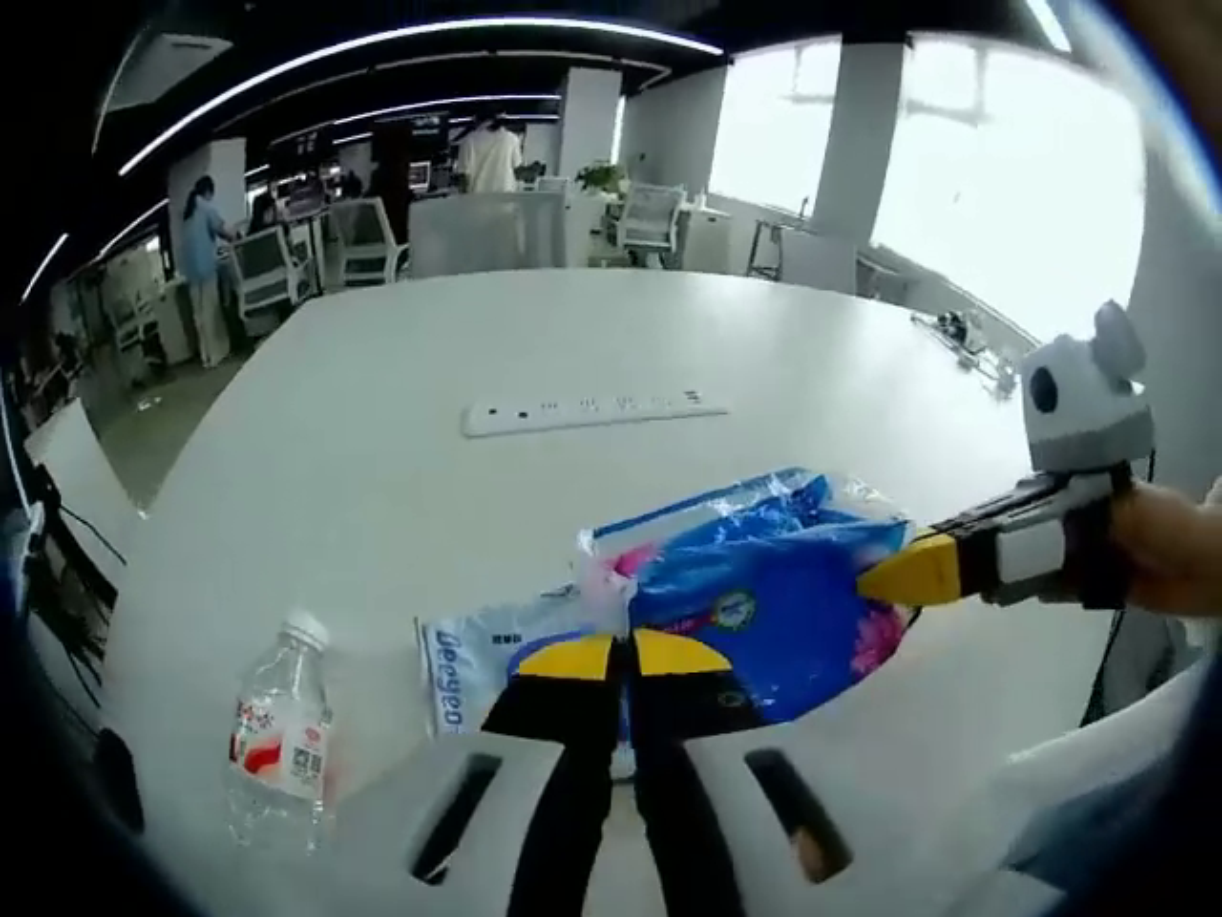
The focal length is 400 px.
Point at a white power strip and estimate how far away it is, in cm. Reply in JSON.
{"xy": [489, 419], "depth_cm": 40.0}
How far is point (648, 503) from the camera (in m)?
0.336
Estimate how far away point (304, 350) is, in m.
0.502
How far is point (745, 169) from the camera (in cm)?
307.1
